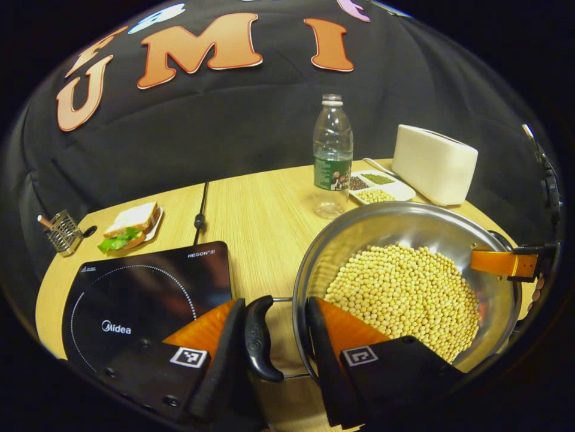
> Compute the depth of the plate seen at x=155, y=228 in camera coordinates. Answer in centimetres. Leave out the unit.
32.7
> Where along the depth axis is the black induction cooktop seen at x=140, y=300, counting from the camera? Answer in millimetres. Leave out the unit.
145
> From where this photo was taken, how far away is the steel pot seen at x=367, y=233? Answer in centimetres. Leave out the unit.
23.6
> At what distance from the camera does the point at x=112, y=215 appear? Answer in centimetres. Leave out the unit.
39.6
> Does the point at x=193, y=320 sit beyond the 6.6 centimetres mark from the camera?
yes
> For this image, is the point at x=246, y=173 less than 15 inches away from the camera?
no
